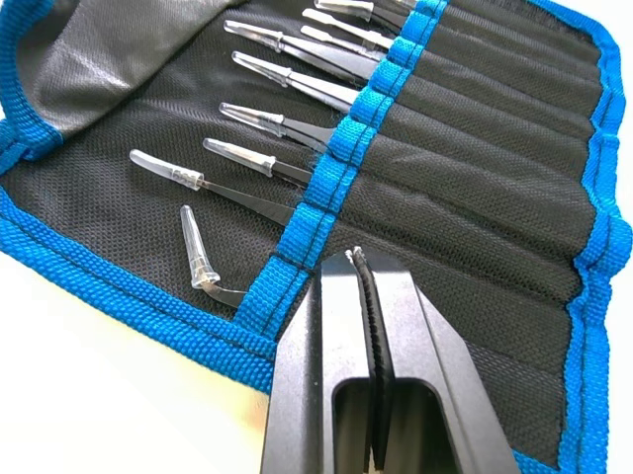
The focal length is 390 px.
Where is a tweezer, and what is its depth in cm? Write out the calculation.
Pixel: (350, 66)
Opposite edges: (225, 23), (371, 74)
Apparent size = √((371 − 225)² + (74 − 23)²) = 155 px
Physical size ≈ 6.1 cm
Distance = focal length × physical size / apparent size = 390 × 6.1 / 155 = 15.3 cm
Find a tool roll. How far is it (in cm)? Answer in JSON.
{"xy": [467, 167], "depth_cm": 12.4}
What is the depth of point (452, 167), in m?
0.125
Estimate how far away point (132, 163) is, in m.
0.119
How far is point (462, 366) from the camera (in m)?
0.061
